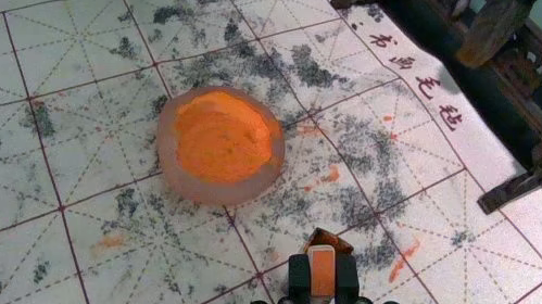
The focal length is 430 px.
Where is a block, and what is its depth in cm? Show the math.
Location: (324, 268)
Endpoints: (320, 245), (320, 300)
Apparent span = 300 - 245 = 55 px
Real span ≈ 1.8 cm
Depth = focal length * real span / apparent span = 430 * 1.8 / 55 = 14.1 cm
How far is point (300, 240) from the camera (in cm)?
29.7
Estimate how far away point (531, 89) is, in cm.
32.7
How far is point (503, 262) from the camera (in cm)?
31.4
